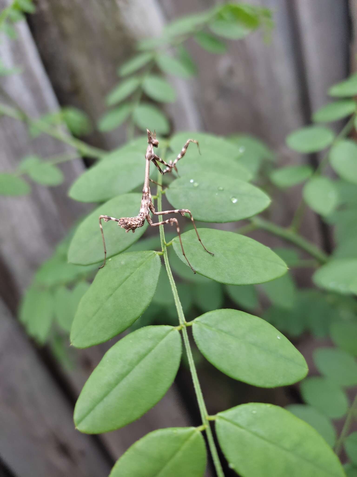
length of the green leaf at (229, 257): 3 cm
depth at the green leaf at (229, 257): 9 cm
